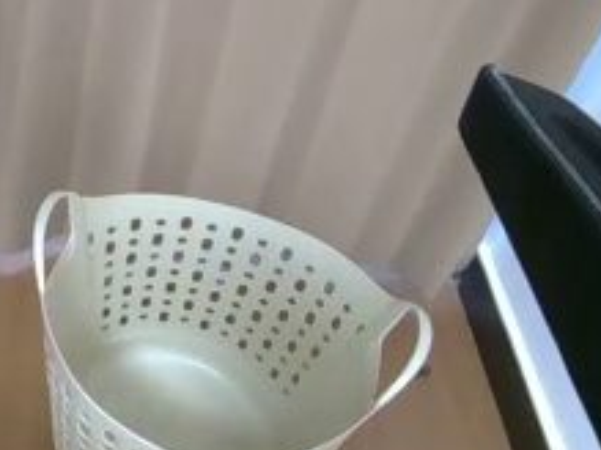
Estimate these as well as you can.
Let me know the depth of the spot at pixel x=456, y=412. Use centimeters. Estimated at 145 cm.
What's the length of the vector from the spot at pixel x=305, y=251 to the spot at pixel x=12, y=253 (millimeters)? Straight line: 487 mm.
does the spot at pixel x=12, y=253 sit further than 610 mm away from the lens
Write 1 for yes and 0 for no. 1
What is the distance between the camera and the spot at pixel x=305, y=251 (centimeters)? 119 cm from the camera.
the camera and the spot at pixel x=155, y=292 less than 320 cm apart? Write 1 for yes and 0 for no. 1
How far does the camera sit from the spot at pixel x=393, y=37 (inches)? Roughly 51 in from the viewpoint.
